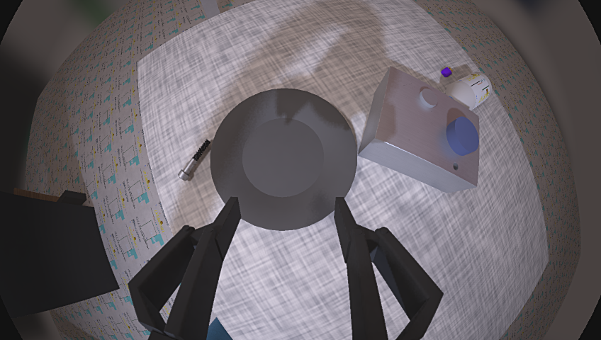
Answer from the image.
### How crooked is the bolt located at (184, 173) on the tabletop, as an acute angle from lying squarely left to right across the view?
55°.

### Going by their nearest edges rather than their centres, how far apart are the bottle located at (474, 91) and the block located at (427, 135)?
4 mm.

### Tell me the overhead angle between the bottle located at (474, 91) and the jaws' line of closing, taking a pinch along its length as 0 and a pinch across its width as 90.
28°.

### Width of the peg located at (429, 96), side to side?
25 mm.

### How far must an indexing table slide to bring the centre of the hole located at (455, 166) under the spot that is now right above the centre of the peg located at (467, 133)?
40 mm.

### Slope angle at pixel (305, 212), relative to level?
18°.

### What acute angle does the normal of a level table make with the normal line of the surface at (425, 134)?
0°.

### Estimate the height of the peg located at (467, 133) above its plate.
18 mm.

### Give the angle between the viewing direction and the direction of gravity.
12°.

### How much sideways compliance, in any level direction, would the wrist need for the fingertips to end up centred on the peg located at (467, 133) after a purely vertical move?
228 mm.

